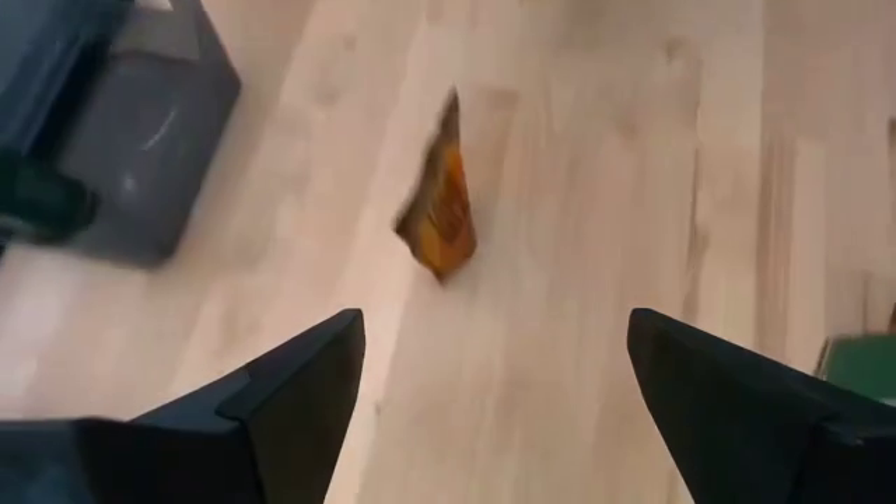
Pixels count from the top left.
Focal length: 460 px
<question>Determine the axial distance between the fingertips and the green-lidded jar at (x=48, y=203). Report lengths in cm. Return JSON.</question>
<answer>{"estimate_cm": 19.0}</answer>
<question>my fingertips and the brown packet, less than 7 centimeters apart? Return JSON.</question>
<answer>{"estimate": false}</answer>
<question>Tell me the sideways distance I'd have to cover to line up with the green-lidded jar at (x=48, y=203). Report lengths in cm. Return JSON. Use signs: + is right.</question>
<answer>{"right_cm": -27.5}</answer>
